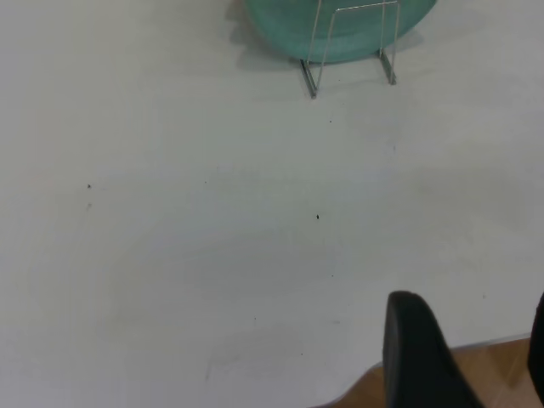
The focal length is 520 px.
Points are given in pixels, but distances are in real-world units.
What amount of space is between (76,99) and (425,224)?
0.312m

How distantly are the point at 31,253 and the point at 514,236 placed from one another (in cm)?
35.1

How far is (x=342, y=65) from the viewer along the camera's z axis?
1.461 ft

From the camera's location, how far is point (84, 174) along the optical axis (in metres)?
0.422

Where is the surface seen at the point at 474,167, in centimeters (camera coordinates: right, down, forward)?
(14.6, -3.2, 39.0)

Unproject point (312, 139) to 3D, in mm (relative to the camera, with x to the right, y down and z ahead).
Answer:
(27, -57, 419)

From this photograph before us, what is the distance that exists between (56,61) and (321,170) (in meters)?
0.268

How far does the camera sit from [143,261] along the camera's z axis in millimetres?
383

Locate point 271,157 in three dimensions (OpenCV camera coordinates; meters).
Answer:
(-0.006, -0.042, 0.416)

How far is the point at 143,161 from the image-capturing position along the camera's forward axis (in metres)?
0.425

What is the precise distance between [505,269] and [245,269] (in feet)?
0.587

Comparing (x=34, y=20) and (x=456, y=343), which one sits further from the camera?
(x=34, y=20)

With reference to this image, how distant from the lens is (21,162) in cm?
43.2

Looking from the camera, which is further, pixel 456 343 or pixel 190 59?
pixel 190 59

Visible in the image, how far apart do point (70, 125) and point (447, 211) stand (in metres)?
0.313

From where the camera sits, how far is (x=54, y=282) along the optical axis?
1.246 ft

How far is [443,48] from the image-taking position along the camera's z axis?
1.478 ft

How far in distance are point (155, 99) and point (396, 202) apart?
0.730ft

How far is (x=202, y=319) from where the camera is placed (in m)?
0.357

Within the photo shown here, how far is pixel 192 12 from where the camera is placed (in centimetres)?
48.4
